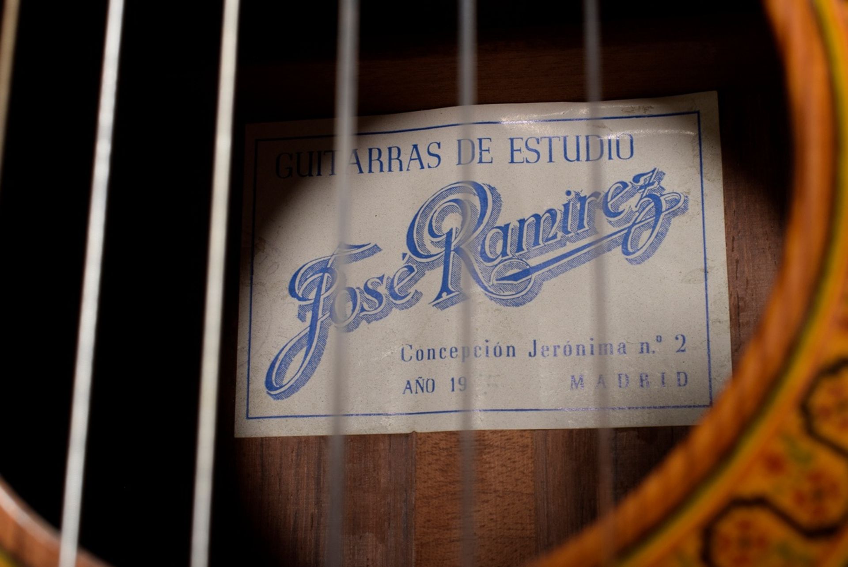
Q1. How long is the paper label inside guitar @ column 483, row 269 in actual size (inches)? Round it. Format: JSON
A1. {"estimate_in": 3}

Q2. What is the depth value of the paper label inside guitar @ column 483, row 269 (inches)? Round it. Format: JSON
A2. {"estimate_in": 10}

